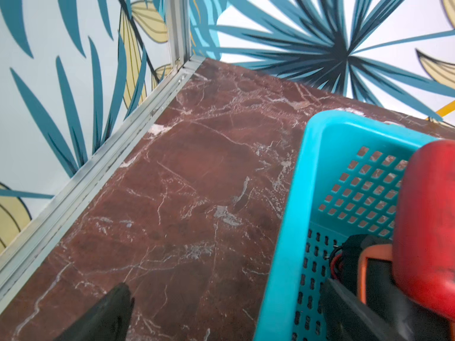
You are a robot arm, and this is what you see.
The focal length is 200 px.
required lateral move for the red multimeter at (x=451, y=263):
Right
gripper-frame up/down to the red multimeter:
Up by 0.020 metres
